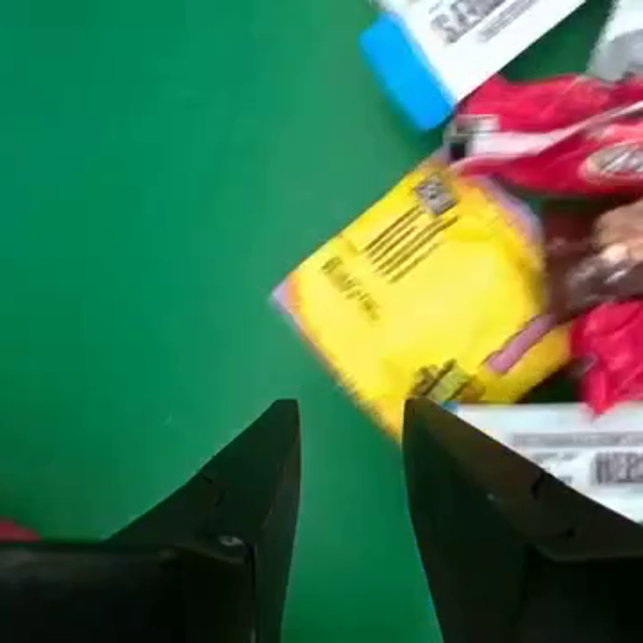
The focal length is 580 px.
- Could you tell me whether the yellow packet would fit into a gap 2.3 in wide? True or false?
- false
